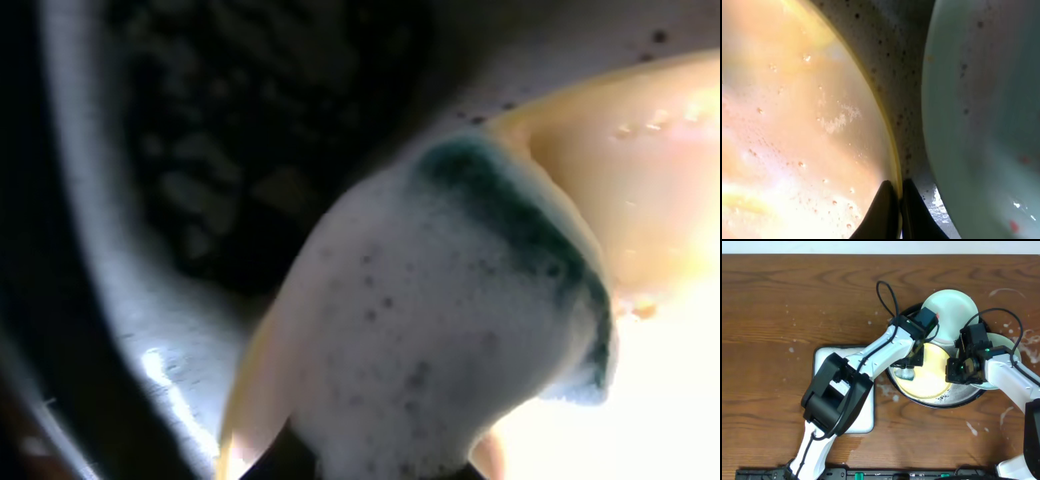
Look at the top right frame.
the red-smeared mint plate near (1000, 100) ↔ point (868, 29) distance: 59 millimeters
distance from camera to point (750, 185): 124 millimeters
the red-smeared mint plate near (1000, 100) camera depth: 82 millimeters
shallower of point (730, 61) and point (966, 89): Point (966, 89)
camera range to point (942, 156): 92 millimeters
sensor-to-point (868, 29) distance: 86 millimeters
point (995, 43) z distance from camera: 76 millimeters
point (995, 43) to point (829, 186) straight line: 98 millimeters
